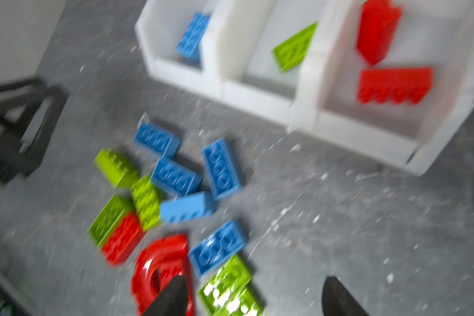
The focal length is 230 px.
- Estimate from the photo: is the studded blue brick seen at (189,44) more than 80 cm from the gripper's fingertips in a straight line?
[A] No
[B] Yes
- A
- Moving 12 cm along the pointing direction, do the gripper's fingertips undershoot the lime green brick seen at (122,175)?
[A] No
[B] Yes
- B
- If the robot's other arm moved the lime green brick seen at (122,175) into line with this gripper, toward which side of the image would it move it?
[A] right
[B] left
- A
- To reach the lime green brick seen at (122,175) in this image, which way should the studded blue brick seen at (189,44) go vertically?
[A] up
[B] down
- B
